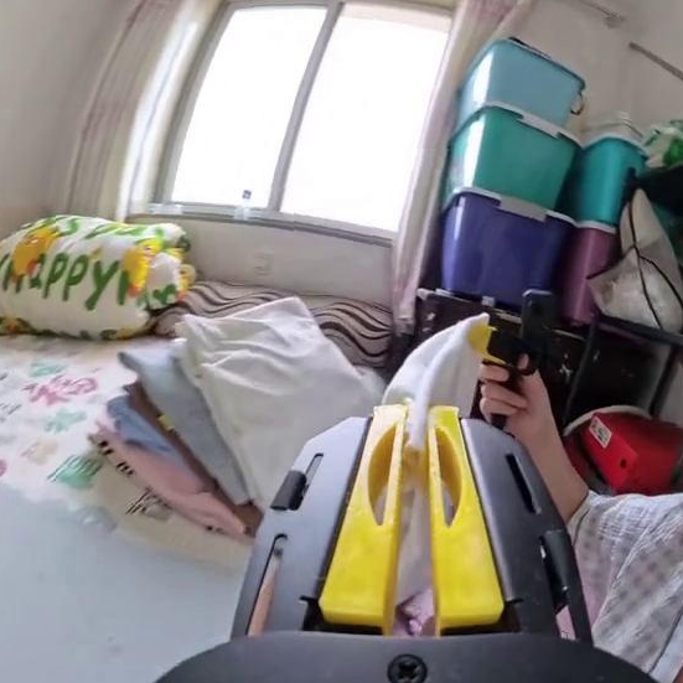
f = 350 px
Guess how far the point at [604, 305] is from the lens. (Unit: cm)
91.9

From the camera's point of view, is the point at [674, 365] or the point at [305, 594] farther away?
point at [674, 365]

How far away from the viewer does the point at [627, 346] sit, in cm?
101.1

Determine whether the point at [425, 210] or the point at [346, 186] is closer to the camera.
point at [425, 210]

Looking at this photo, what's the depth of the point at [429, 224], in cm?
146.5

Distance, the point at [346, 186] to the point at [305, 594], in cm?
204.3

